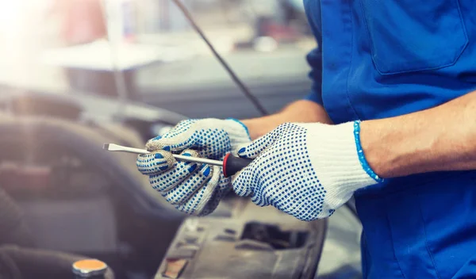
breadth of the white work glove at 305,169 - 12 cm
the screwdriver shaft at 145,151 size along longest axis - 16 cm
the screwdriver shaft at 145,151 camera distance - 108 cm
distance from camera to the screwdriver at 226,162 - 107 cm
